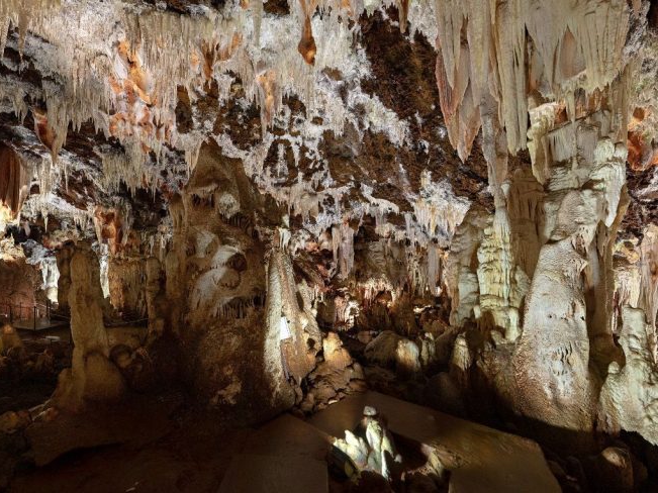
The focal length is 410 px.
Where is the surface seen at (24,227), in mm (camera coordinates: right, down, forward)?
(-13476, -830, 16131)

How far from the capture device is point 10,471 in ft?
13.0

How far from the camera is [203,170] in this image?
236 inches

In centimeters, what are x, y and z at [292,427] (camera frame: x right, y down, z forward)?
(-49, 222, 496)

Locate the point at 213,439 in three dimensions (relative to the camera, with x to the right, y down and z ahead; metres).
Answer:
(-1.45, 2.38, 4.84)

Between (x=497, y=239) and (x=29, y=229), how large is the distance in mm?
18734

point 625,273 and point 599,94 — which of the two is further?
point 625,273

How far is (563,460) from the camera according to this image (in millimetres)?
4708

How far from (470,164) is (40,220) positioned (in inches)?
655

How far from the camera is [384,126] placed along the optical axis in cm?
928

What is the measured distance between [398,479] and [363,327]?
35.8ft

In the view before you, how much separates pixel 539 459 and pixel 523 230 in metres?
3.14

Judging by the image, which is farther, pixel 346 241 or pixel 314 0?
pixel 346 241

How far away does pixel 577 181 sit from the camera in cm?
577

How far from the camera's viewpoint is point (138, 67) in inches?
287

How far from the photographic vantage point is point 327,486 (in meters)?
3.82

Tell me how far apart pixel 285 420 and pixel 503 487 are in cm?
245

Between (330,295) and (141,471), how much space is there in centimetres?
1521

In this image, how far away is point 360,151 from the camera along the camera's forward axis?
10.5 meters

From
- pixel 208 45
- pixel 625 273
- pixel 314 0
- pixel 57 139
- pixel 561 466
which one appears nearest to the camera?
pixel 561 466

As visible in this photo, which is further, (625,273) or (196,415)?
(625,273)

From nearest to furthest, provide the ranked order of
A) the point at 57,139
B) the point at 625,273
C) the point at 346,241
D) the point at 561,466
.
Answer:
the point at 561,466 → the point at 57,139 → the point at 625,273 → the point at 346,241

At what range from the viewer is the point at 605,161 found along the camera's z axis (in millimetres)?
5390
